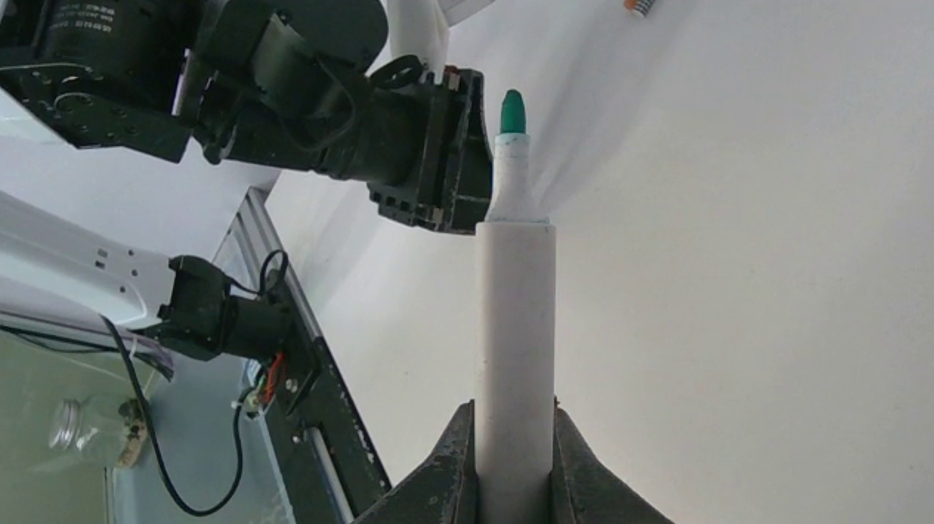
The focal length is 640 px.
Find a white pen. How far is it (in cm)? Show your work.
Pixel: (516, 316)
Opposite edges: (476, 395), (553, 396)
Span in pixels = sqrt((553 - 476)**2 + (396 - 395)**2) = 77 px
Physical span ~ 1.2 cm
Distance from the camera = focal length * physical span / span in pixels = 640 * 1.2 / 77 = 10.0 cm
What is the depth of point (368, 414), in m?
0.56
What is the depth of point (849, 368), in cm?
28.9
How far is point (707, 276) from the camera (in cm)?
35.2
